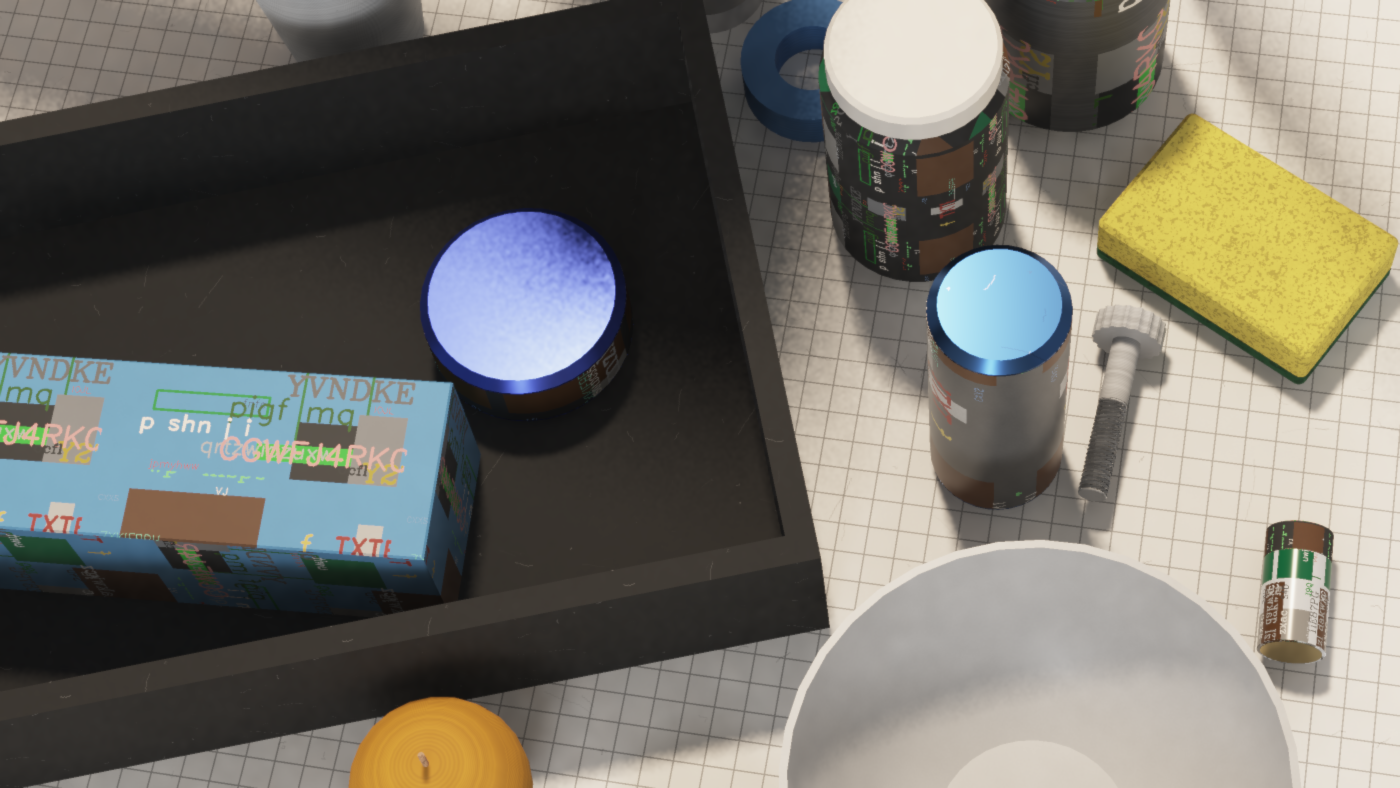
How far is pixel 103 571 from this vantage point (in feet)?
3.633

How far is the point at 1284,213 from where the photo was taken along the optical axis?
1135mm

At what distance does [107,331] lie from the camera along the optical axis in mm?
1188

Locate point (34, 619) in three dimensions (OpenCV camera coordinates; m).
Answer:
(-0.270, 0.092, 1.135)

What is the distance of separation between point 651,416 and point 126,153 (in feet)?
0.809

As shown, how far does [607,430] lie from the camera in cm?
114.8

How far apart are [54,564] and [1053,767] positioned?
400mm

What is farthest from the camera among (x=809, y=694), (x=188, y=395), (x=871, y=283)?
(x=871, y=283)

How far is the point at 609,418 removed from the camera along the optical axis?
1.150 meters

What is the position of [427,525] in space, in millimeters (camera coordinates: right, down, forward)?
(-103, 50, 1060)

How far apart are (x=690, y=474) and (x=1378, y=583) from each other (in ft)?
0.905

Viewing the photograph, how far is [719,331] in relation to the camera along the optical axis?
116.3 centimetres

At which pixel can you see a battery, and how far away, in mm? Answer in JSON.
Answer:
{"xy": [1295, 592], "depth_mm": 1069}

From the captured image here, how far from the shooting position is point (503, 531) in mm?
1133

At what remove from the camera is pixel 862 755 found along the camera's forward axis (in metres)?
1.059

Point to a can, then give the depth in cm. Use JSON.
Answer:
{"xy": [527, 314], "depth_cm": 113.4}

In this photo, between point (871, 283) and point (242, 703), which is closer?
point (242, 703)

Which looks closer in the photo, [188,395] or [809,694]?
[809,694]

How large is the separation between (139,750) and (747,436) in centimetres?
27.2
